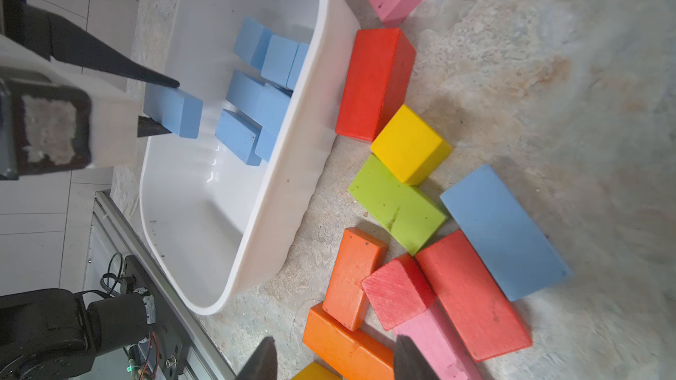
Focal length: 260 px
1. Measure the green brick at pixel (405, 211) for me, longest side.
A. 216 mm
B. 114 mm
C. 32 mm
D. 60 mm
D
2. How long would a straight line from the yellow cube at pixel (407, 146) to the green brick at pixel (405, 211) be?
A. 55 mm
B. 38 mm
B
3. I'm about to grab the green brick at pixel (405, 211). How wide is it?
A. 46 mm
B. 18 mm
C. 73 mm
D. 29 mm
D
